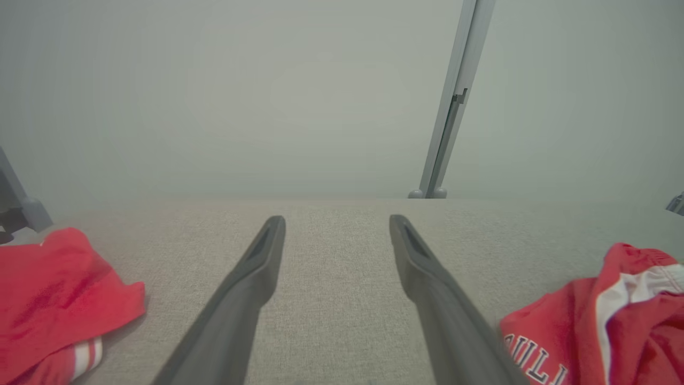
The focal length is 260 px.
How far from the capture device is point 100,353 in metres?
0.168

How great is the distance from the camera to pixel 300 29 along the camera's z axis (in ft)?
1.656

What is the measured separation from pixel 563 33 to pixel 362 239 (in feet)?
2.321

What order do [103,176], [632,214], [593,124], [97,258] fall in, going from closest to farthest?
[97,258] → [632,214] → [103,176] → [593,124]

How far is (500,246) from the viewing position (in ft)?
1.005

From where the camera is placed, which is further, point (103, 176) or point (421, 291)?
point (103, 176)

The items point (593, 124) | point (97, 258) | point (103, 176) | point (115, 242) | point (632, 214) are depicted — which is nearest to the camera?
point (97, 258)

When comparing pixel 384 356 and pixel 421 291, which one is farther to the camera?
pixel 384 356

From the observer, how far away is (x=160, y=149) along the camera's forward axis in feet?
1.870

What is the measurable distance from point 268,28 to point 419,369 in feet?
1.926

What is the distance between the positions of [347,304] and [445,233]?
0.549 ft

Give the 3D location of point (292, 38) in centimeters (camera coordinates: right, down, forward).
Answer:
(-10.0, -32.9, 51.0)

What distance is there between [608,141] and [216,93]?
1.060 metres

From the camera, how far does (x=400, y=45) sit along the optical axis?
1.795 feet

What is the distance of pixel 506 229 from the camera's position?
13.58 inches

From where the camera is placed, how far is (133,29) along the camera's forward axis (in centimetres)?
45.5

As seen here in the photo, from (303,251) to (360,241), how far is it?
2.62 inches

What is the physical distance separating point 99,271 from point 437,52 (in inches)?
26.32

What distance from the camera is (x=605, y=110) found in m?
0.683

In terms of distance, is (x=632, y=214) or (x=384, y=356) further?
(x=632, y=214)

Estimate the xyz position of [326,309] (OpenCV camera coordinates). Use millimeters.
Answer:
(-14, 87, 217)

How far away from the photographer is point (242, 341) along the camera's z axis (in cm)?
6.4

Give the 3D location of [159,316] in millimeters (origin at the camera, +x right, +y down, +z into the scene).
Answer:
(-146, 89, 202)
